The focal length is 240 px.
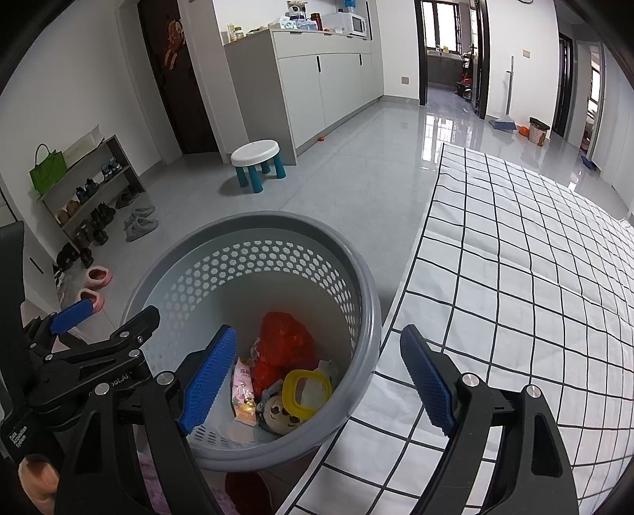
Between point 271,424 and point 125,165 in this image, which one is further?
point 125,165

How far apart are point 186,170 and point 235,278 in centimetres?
183.8

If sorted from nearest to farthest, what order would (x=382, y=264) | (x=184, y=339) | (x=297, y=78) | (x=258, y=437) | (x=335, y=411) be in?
(x=335, y=411)
(x=184, y=339)
(x=258, y=437)
(x=382, y=264)
(x=297, y=78)

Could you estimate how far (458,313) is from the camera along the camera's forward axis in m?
0.18

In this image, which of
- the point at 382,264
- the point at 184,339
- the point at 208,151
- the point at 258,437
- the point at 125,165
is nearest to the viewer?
the point at 184,339

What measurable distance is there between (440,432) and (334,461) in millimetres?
76

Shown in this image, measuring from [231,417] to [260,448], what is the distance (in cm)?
23.7

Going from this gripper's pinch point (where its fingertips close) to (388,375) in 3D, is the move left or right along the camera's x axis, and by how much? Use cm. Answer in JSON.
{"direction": "right", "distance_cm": 5.1}

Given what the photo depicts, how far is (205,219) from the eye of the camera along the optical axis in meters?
1.12

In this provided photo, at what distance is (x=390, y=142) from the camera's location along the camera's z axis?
1.47 meters

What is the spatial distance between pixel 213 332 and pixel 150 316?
0.21 meters

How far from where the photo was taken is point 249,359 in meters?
0.40

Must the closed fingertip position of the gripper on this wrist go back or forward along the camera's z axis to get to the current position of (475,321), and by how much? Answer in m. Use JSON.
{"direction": "forward", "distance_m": 0.048}

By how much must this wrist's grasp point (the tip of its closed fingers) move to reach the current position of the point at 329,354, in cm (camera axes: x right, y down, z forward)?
(1.5, 8.8, 21.7)

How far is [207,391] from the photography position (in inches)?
3.12

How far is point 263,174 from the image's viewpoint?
133.1cm

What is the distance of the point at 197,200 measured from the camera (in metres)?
1.27

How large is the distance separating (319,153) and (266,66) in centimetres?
66.6

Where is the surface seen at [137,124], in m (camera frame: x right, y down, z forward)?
(-1.668, -1.345, 1.472)

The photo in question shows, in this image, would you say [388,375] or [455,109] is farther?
[455,109]

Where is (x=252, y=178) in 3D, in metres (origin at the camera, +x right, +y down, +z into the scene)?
(-0.331, -0.463, 1.139)

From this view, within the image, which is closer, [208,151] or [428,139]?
[428,139]

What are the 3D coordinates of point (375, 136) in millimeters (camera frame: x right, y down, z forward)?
(415, -977, 1561)

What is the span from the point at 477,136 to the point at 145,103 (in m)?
3.03

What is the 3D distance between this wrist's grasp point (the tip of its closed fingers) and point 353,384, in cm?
4.5

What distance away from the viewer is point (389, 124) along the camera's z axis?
5.732ft

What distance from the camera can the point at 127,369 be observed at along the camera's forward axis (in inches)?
3.66
